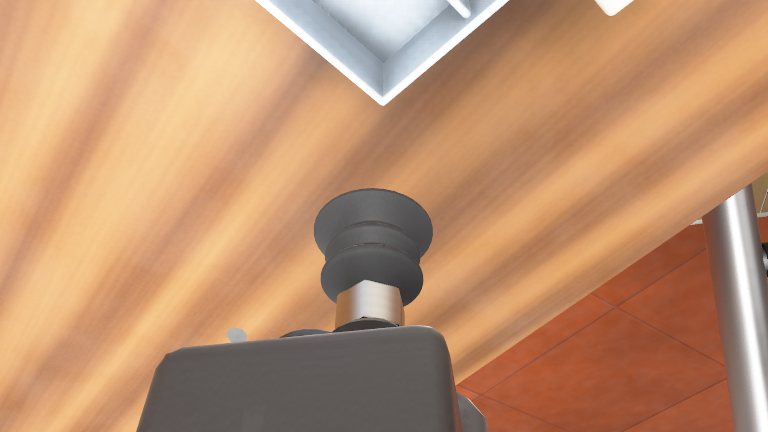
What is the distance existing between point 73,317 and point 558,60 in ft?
0.95

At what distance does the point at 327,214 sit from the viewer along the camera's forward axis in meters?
0.13

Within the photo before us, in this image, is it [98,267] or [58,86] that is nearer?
[58,86]

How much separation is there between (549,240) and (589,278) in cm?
3.8

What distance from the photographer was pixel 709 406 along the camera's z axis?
6.290ft

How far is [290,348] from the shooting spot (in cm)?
6.7

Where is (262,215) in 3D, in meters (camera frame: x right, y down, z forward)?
(-0.058, 0.000, 0.307)

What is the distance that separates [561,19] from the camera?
0.779 ft

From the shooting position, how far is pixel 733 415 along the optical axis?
0.67m

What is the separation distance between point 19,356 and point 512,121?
1.059ft

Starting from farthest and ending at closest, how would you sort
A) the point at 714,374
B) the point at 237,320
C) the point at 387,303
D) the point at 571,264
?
the point at 714,374 → the point at 237,320 → the point at 571,264 → the point at 387,303

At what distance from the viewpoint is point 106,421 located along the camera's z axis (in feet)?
1.45

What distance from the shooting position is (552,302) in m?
0.35

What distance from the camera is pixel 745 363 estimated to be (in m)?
0.66

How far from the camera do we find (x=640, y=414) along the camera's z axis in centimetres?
195.1

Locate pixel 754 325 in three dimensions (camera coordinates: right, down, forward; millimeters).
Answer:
(374, 111, 653)

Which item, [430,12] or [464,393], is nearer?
[430,12]

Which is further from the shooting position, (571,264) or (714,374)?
(714,374)

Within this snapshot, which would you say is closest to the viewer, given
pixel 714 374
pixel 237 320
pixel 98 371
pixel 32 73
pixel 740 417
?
pixel 32 73

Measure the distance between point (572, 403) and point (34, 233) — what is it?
1.83m

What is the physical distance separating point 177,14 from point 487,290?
0.20 meters

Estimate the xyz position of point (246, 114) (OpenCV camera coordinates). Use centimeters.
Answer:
(-5.7, -4.2, 26.7)

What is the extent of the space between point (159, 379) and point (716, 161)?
0.910 ft
